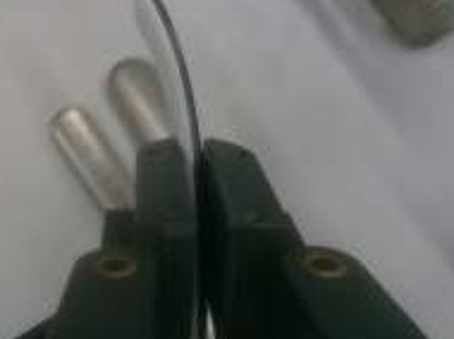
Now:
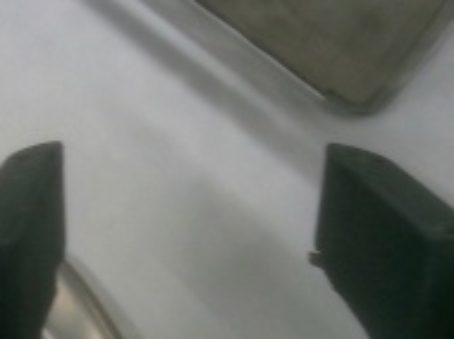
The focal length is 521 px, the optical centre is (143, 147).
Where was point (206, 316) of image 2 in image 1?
[257, 149]
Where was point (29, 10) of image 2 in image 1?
out of view
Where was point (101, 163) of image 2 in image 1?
[203, 17]
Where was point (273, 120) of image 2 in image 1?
[341, 30]
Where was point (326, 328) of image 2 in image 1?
[340, 182]
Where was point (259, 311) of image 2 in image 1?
[296, 157]
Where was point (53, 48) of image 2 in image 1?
out of view
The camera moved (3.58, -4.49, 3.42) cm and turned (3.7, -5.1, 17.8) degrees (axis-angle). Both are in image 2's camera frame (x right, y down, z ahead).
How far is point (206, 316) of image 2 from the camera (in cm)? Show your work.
In image 1: (257, 149)
Lens distortion: small
Without the rotation = (257, 149) rotated by (-3.7, 5.1, -17.8) degrees = (306, 140)
Disparity in y = 140 − 316 = -176 px
Pixels from centre = 140 − 147 = -7 px
Depth = (focal length × move down − pixels from centre × move ahead) / disparity = (521 × (-4.49) − (-7) × 3.42) / (-176) = (-2339.29 − (-23.94)) / (-176) = -2315.35 / (-176) = 13.2 cm
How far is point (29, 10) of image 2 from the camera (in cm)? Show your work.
In image 1: out of view, so can't triangulate
Depth ≈ 16.8 cm
